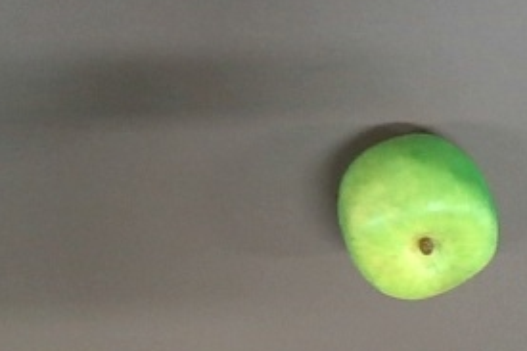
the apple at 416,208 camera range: 35.2 centimeters.
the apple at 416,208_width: 7.3 centimeters.
